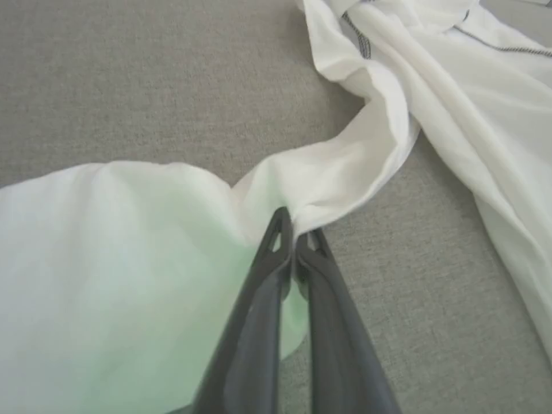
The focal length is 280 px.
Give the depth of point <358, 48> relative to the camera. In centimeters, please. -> I'd estimate 20.7 centimeters.
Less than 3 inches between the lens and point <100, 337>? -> no
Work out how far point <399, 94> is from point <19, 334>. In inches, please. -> Straight line: 8.7 inches.
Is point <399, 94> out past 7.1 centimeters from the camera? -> yes
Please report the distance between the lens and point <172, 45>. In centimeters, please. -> 19.1 centimeters from the camera.
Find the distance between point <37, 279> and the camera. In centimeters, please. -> It's about 12.1 centimeters away.
